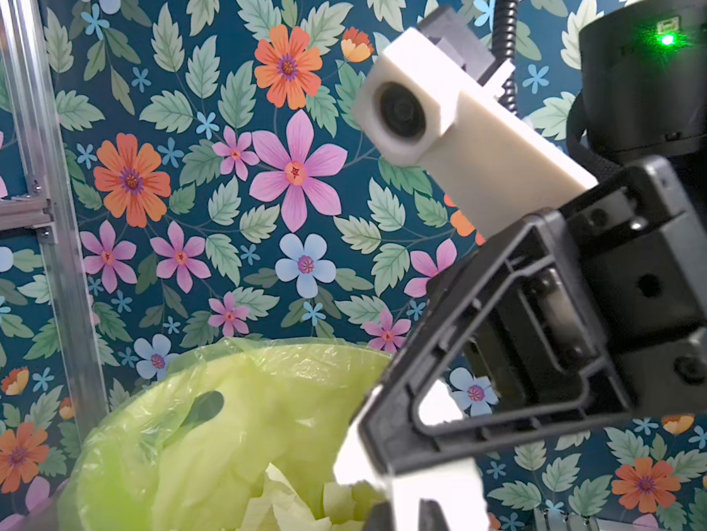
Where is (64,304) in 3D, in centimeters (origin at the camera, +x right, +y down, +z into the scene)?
(-42.0, 5.6, 69.2)

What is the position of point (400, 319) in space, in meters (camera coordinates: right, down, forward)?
(0.067, 0.071, 0.581)

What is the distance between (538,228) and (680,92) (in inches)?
3.60

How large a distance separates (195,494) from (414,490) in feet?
1.197

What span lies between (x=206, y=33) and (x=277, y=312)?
1.131 ft

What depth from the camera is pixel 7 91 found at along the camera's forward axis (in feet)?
2.044

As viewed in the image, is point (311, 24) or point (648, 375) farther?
point (311, 24)

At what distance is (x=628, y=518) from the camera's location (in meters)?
0.554

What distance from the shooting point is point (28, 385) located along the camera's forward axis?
669 millimetres

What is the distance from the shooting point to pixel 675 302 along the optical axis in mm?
111

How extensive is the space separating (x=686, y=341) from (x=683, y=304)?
10 mm

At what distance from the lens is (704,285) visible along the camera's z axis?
108 millimetres

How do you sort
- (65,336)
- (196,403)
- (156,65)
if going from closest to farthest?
1. (196,403)
2. (156,65)
3. (65,336)

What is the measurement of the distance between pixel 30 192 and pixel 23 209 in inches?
1.63

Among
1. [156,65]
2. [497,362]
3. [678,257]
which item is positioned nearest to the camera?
[678,257]

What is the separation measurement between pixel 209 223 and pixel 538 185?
0.544 metres

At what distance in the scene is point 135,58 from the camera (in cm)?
59.7

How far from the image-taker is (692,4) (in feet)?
0.483

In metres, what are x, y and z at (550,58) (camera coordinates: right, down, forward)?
(0.221, -0.215, 0.454)

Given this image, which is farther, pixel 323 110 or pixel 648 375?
pixel 323 110

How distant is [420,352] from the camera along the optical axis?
0.120 metres

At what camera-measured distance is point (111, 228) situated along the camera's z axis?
2.200 feet

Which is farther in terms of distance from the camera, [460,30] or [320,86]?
[320,86]
